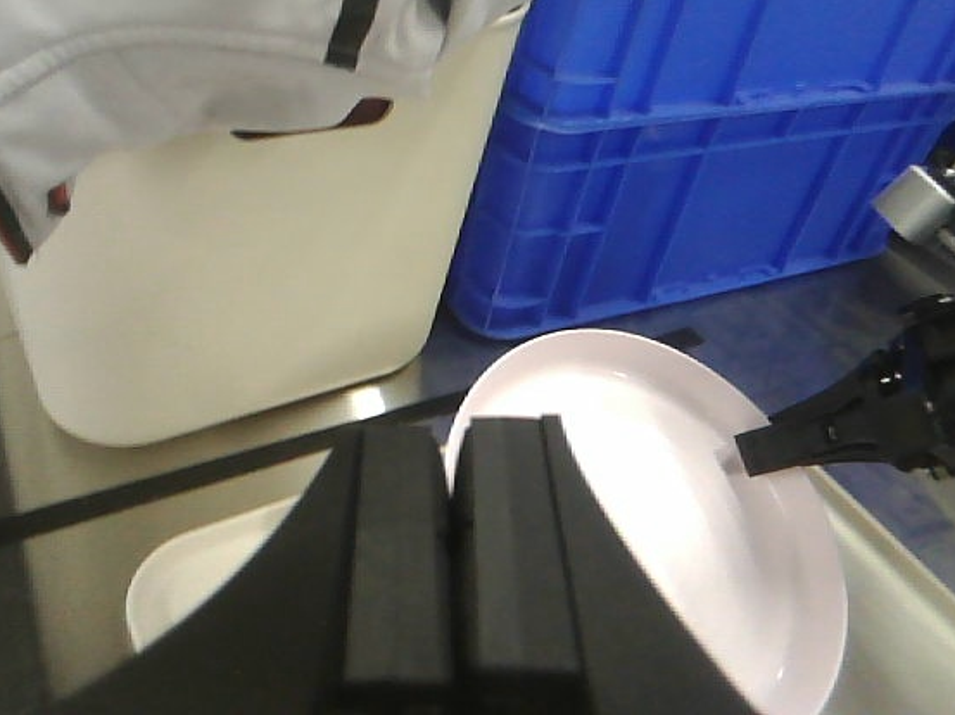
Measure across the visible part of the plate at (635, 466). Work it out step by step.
Real size ≈ 17.8 cm
Edge pixels: (495, 362), (845, 621)
Size in the image = √((845 − 495)² + (621 − 362)²) = 435 px
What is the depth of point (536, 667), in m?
0.072
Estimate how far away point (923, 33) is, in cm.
56.8
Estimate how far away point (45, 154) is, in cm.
23.4
